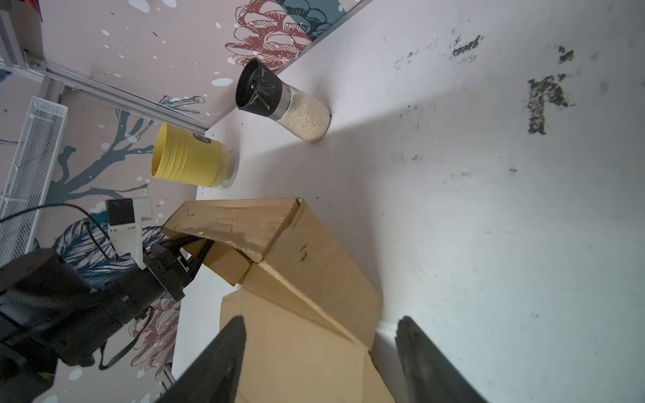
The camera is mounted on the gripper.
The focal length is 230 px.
The paper box seen at (314, 279) sits 6.8 in from the camera.
Between point (401, 102) and point (467, 123), the lens is nearest to point (467, 123).
In the depth comparison of point (243, 180) and point (479, 242), the closer one is point (479, 242).
Point (589, 313) is at a depth of 6.0 in.
Point (312, 272) is at a depth of 6.7 in.
The camera sees point (232, 237) at a depth of 7.1 in.
The segment joining point (401, 102) and the paper box seen at (314, 279) has a length of 8.7 in.
